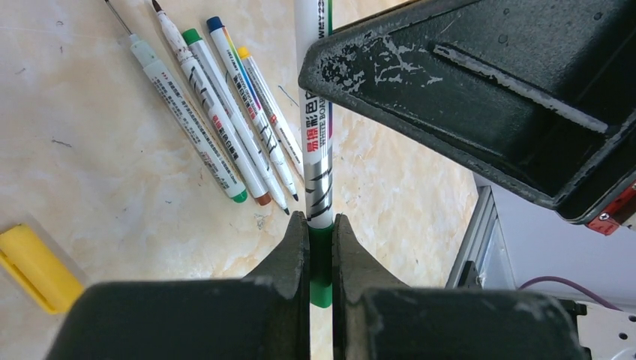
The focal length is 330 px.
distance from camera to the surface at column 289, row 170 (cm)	25
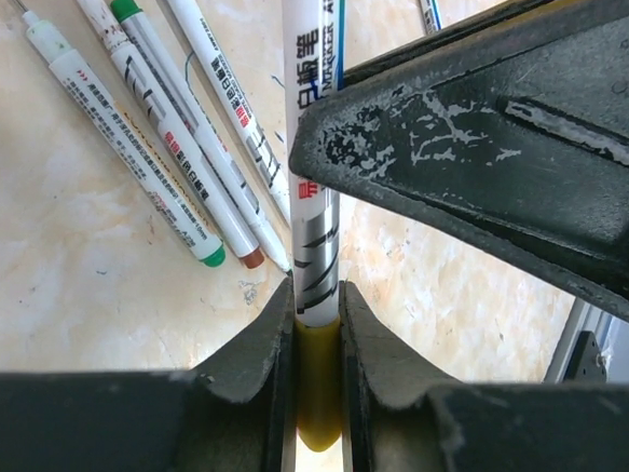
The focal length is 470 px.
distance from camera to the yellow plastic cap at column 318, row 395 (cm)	11
